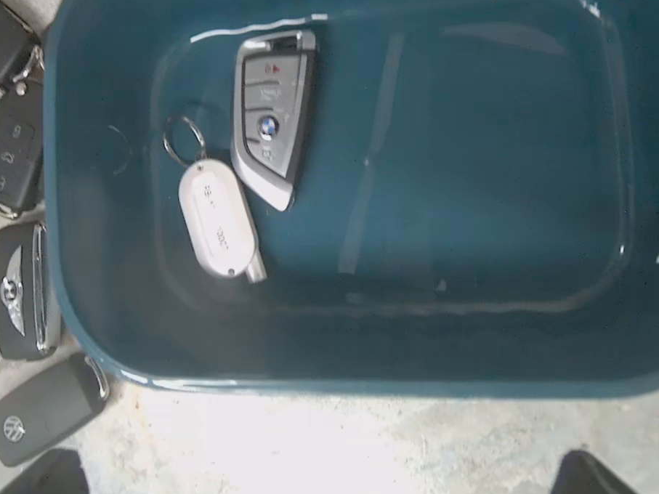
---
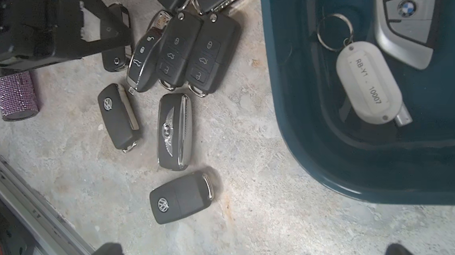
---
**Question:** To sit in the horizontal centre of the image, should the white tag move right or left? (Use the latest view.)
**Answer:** left

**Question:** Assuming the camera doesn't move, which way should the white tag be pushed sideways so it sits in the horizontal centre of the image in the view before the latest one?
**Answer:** right

